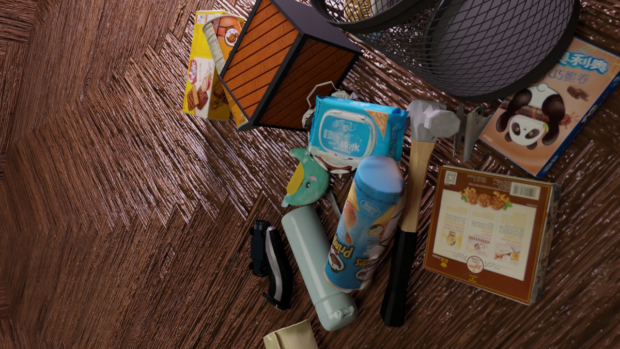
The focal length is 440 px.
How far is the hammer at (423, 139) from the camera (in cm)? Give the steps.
Edges: (432, 100), (402, 325)
Real size across the view ≈ 31.9 cm
Size in pixels = sqrt((432 - 402)^2 + (325 - 100)^2) = 227 px
Depth = focal length * real size / size in pixels = 440 * 31.9 / 227 = 61.8 cm
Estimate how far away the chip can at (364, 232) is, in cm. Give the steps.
Edges: (390, 157), (345, 292)
Real size across the view ≈ 20.3 cm
Size in pixels = sqrt((390 - 345)^2 + (292 - 157)^2) = 142 px
Depth = focal length * real size / size in pixels = 440 * 20.3 / 142 = 62.9 cm
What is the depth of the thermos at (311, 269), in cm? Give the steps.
Edges: (293, 209), (342, 327)
Real size across the view ≈ 21.7 cm
Size in pixels = sqrt((342 - 293)^2 + (327 - 209)^2) = 128 px
Depth = focal length * real size / size in pixels = 440 * 21.7 / 128 = 74.6 cm
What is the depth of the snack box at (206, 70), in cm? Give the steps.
Edges: (221, 10), (204, 118)
Real size across the view ≈ 24.4 cm
Size in pixels = sqrt((221 - 204)^2 + (118 - 10)^2) = 109 px
Depth = focal length * real size / size in pixels = 440 * 24.4 / 109 = 98.5 cm
